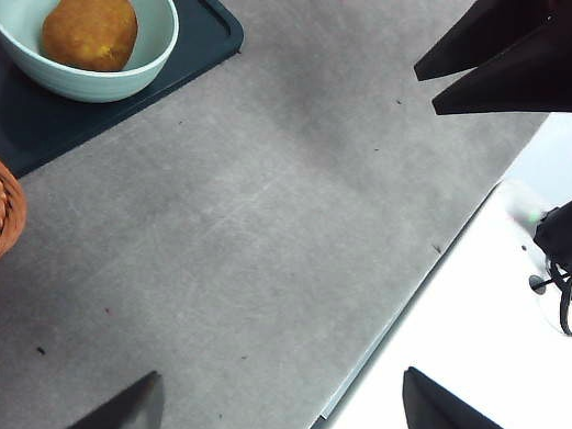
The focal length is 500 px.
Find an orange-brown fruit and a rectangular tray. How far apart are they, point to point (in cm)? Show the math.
Orange-brown fruit: pixel (87, 33), depth ≈ 33.1 cm
Rectangular tray: pixel (29, 125), depth ≈ 33.9 cm
Offset in the image plane ≈ 7.3 cm
Depth offset = 33.9 - 33.1 = 0.8 cm
Distance = √(offset in the image plane² + depth offset²) = √(7.3² + 0.8²) = 7.3 cm
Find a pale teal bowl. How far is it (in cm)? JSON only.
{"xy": [17, 19], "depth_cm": 34.5}
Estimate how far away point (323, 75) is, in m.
0.474
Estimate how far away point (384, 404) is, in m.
0.359
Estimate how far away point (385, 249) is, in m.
0.418
